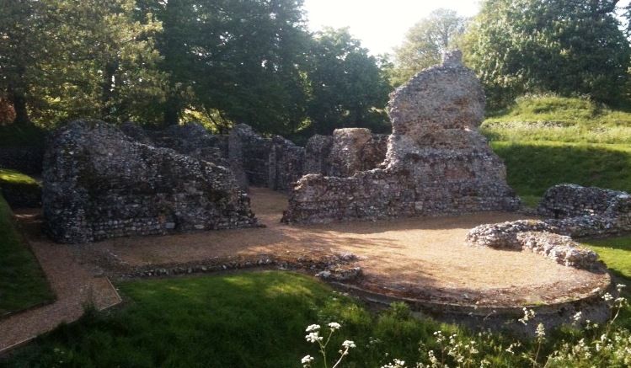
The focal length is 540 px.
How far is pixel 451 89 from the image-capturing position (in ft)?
78.6

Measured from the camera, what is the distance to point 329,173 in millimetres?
25438

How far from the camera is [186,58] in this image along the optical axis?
34.6 m

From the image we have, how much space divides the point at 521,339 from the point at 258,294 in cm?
519

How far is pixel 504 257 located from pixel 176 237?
9.28 meters

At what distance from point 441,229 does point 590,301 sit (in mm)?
7322

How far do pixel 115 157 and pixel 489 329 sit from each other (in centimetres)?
1108

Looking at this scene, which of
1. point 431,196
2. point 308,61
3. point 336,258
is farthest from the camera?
point 308,61

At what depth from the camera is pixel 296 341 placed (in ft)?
31.9

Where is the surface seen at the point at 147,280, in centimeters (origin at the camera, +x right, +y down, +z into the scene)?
(-353, 204, 1133)

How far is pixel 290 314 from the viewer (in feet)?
33.3

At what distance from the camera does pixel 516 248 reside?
52.1ft

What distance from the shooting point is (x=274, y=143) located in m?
28.9

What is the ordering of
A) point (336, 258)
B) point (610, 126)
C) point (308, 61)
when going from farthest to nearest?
1. point (308, 61)
2. point (610, 126)
3. point (336, 258)

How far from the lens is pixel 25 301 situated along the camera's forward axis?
31.8 ft

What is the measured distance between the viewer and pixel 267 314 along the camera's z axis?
32.8 feet

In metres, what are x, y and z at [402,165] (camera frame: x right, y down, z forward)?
(3.42, -0.73, 21.20)

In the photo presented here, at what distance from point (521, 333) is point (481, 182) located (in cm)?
1252

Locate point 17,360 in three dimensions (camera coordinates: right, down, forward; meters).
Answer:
(-4.29, 2.53, 7.74)

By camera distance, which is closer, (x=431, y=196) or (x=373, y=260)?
(x=373, y=260)

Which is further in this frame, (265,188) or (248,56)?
(248,56)

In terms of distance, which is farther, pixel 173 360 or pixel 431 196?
pixel 431 196

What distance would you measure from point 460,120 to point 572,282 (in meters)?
12.9
